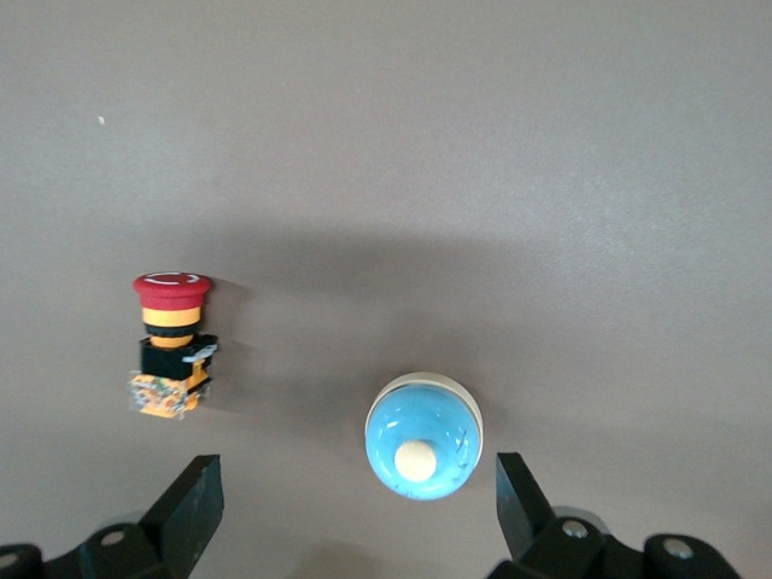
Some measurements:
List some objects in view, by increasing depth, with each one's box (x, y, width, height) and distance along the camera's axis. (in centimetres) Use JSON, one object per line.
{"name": "blue dome push button", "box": [365, 373, 117, 128], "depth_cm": 22.5}
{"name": "red emergency stop button", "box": [134, 273, 77, 38], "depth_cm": 24.3}

